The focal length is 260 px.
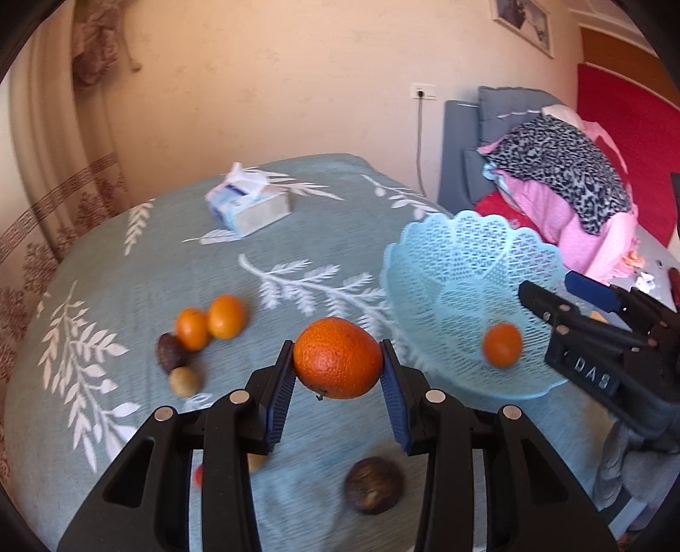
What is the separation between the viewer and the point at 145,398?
0.18 metres

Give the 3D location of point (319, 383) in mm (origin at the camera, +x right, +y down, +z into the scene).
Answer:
(-7, 40, 95)

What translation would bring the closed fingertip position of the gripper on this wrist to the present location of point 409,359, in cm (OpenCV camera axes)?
(6.3, 3.4, 8.4)

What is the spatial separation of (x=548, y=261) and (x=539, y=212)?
1.08 metres

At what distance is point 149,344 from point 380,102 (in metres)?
1.35

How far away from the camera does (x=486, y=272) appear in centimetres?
27.0

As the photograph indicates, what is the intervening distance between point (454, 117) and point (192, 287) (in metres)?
1.56

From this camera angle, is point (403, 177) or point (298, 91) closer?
point (298, 91)

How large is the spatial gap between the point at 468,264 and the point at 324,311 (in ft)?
0.57

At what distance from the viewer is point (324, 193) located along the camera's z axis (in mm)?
448

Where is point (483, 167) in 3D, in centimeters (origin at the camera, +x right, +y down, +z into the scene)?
(81.2, -62.3, 118.6)

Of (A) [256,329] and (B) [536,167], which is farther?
(B) [536,167]

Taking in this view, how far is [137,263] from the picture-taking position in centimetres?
33.3

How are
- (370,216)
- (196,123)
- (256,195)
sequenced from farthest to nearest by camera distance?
(196,123) > (370,216) > (256,195)

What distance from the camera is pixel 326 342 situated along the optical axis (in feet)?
0.32

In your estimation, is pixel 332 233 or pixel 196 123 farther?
pixel 196 123

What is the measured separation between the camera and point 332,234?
0.35 metres

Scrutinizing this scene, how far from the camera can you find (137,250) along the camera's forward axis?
35.9 cm

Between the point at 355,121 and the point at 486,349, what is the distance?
1.23 m

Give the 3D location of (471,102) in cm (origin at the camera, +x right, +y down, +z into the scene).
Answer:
(85.0, -113.2, 120.9)

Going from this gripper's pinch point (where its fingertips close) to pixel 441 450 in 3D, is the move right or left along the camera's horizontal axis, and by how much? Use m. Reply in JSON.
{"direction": "right", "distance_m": 0.026}

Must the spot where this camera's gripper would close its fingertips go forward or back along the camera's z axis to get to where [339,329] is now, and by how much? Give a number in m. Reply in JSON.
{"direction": "back", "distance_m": 0.027}

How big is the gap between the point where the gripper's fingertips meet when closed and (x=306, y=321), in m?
0.12

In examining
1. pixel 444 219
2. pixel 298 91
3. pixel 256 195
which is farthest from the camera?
pixel 298 91

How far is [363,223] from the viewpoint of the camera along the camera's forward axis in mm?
373

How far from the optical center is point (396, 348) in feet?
0.73

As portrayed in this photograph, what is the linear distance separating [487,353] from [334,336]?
16.5cm
